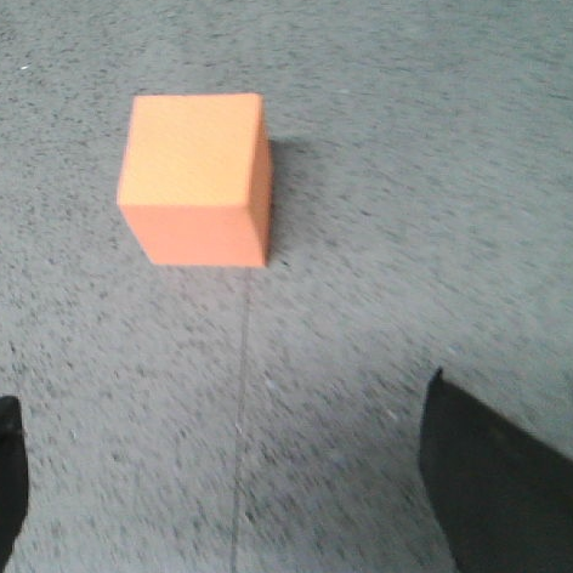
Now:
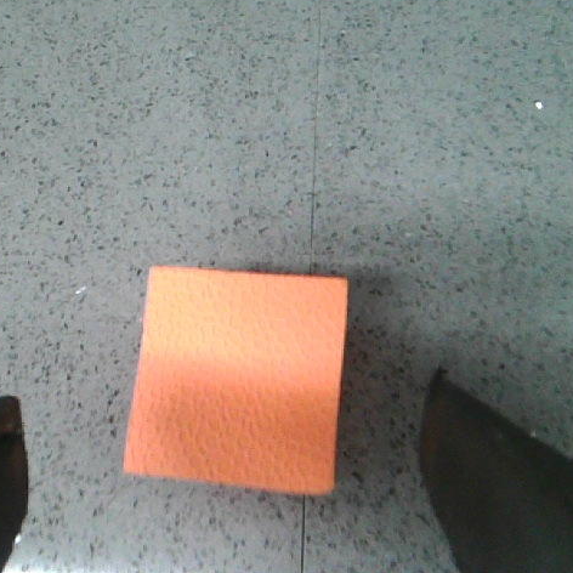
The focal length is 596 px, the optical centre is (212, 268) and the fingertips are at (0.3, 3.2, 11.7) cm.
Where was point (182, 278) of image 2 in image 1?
[154, 104]
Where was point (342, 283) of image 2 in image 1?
[258, 96]
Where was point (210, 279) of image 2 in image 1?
[172, 104]
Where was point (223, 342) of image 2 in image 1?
[177, 152]
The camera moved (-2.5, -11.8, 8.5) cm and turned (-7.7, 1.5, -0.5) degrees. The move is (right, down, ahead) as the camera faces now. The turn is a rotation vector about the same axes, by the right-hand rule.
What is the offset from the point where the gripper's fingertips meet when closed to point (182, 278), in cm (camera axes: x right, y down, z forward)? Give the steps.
In image 1: (154, 104)
Lens distortion: small
With the camera's turn undone = (154, 104) rotated by (7.7, -1.5, 0.5) degrees = (137, 13)
Disparity in y = 13 - 278 = -265 px
Pixels from centre = 13 - 268 = -255 px
Depth = (focal length * move down - pixels from centre * move ahead) / disparity = (596 * (-11.8) - (-255) * 8.5) / (-265) = (-7032.8 - (-2167.5)) / (-265) = -4865.3 / (-265) = 18.4 cm
Right of the camera = (x - centre x) * depth / focal length = (182 - 212) * 18.4 / 596 = -0.9 cm
Down from the camera = (y - centre y) * depth / focal length = (278 - 268) * 18.4 / 596 = 0.3 cm
Offset = (right, down, depth) - fingertips = (-0.9, 0.3, 18.4) - (0.3, 3.2, 11.7) = (-1.2, -2.9, 6.7) cm
Would closing now pinch that exact spot? no
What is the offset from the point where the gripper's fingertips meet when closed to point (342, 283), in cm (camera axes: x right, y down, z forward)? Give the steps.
In image 1: (258, 96)
Lens distortion: small
With the camera's turn undone = (258, 96) rotated by (7.7, -1.5, 0.5) degrees = (246, 6)
Disparity in y = 6 - 283 = -277 px
Pixels from centre = 6 - 268 = -262 px
Depth = (focal length * move down - pixels from centre * move ahead) / disparity = (596 * (-11.8) - (-262) * 8.5) / (-277) = (-7032.8 - (-2227)) / (-277) = -4805.8 / (-277) = 17.3 cm
Right of the camera = (x - centre x) * depth / focal length = (342 - 212) * 17.3 / 596 = 3.8 cm
Down from the camera = (y - centre y) * depth / focal length = (283 - 268) * 17.3 / 596 = 0.4 cm
Offset = (right, down, depth) - fingertips = (3.8, 0.4, 17.3) - (0.3, 3.2, 11.7) = (3.5, -2.8, 5.6) cm
Would closing now pinch that exact spot? no
